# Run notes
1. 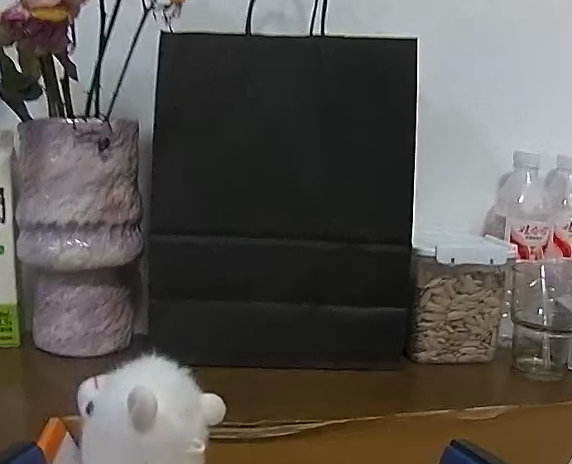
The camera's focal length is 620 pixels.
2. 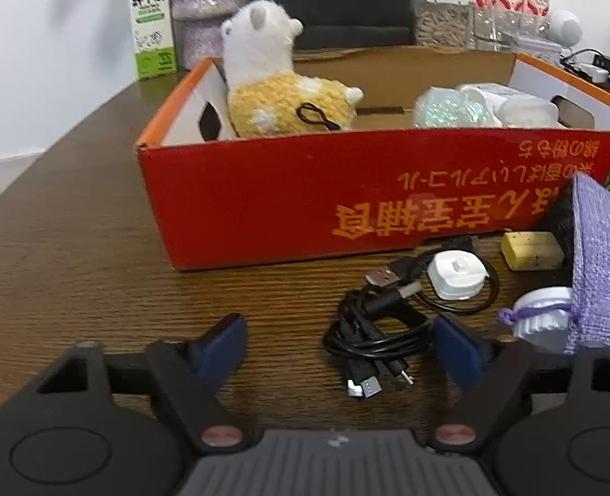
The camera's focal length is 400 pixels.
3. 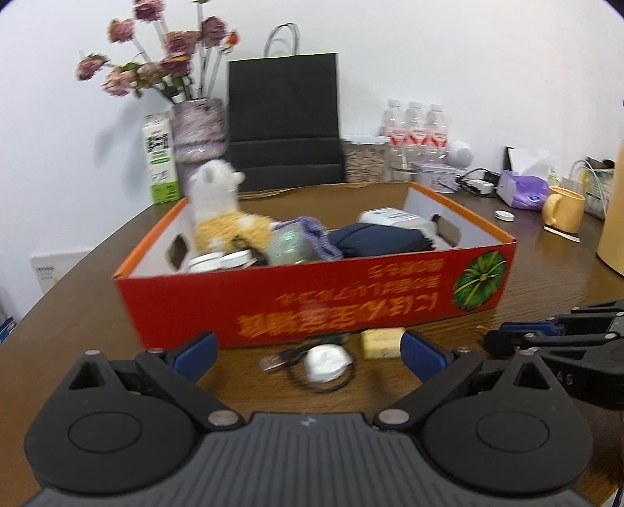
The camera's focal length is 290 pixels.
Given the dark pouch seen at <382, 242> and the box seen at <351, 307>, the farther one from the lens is the dark pouch.
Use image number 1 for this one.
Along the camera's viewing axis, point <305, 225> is 0.592 m out.
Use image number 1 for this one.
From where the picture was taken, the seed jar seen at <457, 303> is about 0.612 m away.
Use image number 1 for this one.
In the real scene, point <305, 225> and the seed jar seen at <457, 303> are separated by 0.175 m, point to point.
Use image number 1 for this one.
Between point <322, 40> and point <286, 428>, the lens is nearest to point <286, 428>.
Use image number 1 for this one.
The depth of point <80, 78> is 0.572 m.
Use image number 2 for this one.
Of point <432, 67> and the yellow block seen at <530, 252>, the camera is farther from point <432, 67>.
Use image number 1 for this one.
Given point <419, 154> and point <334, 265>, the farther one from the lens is point <419, 154>.
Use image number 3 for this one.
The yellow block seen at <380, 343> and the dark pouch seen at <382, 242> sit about 0.087 m from each other.
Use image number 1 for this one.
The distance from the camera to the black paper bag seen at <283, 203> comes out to 0.590 m.
